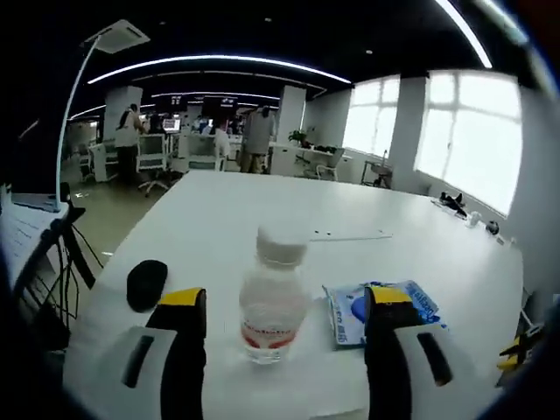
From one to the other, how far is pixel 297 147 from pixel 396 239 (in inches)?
119.54

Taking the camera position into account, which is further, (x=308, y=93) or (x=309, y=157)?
(x=308, y=93)

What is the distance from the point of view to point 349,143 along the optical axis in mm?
4299

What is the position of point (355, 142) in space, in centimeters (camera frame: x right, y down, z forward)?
(170.0, -159.7, 405.3)

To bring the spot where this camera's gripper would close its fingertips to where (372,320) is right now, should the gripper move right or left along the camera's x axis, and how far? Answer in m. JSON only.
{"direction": "right", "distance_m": 0.043}

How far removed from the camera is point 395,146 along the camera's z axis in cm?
277.9

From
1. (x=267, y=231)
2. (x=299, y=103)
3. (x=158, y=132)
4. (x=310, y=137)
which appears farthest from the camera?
(x=310, y=137)

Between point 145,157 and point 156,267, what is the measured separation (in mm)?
2602

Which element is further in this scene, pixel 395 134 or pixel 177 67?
pixel 177 67

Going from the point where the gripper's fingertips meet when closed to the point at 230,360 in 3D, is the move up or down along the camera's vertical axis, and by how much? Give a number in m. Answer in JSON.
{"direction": "down", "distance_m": 0.130}

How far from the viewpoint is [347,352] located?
0.181m

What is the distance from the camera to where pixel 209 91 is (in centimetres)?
443.7

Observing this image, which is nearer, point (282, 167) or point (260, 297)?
point (260, 297)

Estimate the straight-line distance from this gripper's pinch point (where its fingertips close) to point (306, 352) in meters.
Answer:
0.148

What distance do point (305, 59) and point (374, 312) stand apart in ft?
15.389

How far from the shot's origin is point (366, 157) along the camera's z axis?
11.683 feet

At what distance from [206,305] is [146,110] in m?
5.731

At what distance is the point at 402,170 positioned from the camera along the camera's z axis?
265.4 centimetres

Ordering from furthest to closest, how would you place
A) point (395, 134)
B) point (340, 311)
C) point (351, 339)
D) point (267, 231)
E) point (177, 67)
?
point (177, 67) → point (395, 134) → point (340, 311) → point (351, 339) → point (267, 231)

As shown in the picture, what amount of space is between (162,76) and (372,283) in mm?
5882

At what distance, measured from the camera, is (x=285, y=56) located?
3.104 metres

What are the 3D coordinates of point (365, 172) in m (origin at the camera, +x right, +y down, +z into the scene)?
(1.438, -0.636, 3.074)

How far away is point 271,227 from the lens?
0.372ft

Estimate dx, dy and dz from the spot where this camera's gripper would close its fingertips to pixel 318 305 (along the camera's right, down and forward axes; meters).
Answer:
(0.054, 0.104, 0.136)

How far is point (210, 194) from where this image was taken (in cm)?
61.4

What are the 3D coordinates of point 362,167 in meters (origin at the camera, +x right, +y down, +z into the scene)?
(1.594, -0.837, 3.523)

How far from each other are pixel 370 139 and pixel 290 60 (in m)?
2.556
